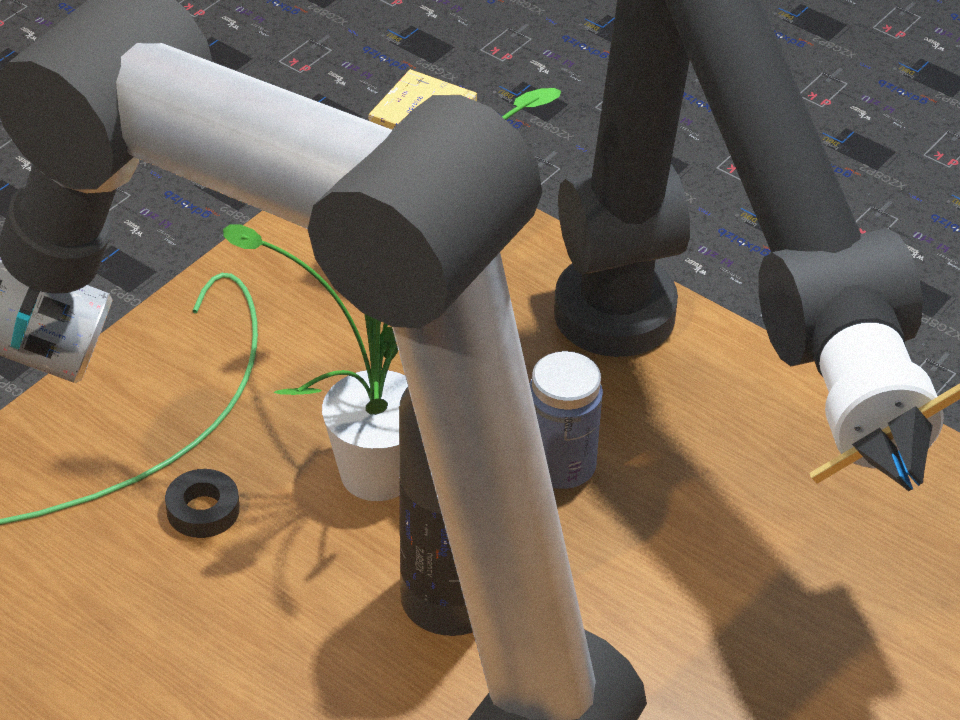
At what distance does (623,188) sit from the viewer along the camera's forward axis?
6.568 feet

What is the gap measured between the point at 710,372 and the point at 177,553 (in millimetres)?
531

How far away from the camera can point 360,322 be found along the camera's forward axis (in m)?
2.159

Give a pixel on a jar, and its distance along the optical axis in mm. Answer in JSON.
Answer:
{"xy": [568, 415], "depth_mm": 1941}

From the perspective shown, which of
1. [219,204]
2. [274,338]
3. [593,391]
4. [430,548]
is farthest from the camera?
[219,204]

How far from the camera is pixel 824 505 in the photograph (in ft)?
6.586

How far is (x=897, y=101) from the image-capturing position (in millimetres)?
3429

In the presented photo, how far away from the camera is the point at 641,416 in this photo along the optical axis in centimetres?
207.9

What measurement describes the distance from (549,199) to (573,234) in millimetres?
1183

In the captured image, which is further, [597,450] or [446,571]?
[597,450]

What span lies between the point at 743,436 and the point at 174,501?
1.705ft

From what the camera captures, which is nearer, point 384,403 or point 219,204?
point 384,403

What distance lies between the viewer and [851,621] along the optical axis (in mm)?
1916

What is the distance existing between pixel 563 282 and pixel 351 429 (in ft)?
1.026

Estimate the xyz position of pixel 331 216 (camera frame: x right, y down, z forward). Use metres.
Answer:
(-0.090, -0.087, 1.363)

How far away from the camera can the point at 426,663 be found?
1875 millimetres

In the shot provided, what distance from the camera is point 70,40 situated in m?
1.486

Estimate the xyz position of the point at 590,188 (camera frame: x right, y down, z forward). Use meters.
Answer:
(0.100, -0.155, 2.041)
